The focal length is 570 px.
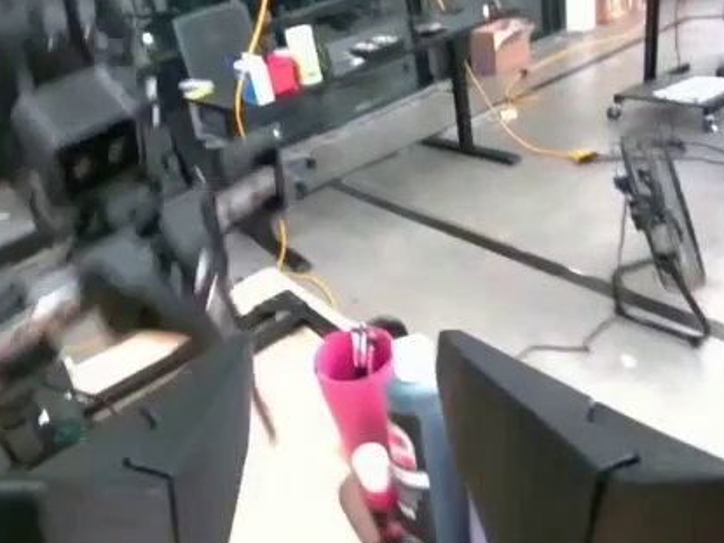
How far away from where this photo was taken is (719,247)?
221.5cm

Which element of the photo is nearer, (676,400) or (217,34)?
(676,400)

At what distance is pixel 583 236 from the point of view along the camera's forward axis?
2431 millimetres

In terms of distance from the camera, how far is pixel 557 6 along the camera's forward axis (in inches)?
189.96

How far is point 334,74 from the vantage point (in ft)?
7.781

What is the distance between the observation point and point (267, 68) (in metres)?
2.250

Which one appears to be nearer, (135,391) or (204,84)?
(135,391)

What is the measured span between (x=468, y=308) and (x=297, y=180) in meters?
1.680

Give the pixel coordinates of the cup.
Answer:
(353, 369)

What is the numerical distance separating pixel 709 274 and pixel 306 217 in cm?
182.2

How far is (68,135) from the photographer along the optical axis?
0.775ft

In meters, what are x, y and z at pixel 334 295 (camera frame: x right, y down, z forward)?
(-0.123, 0.100, 2.375)

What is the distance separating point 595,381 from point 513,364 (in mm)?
1812

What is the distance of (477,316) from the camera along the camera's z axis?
2.108m

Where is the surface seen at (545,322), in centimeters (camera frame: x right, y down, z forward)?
(61.4, 17.0, 201.5)

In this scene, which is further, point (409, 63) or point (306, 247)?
point (409, 63)

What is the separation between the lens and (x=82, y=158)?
24.9cm

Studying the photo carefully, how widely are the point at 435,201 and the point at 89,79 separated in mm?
2755

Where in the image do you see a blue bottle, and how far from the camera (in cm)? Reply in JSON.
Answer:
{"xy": [417, 421], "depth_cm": 39.5}
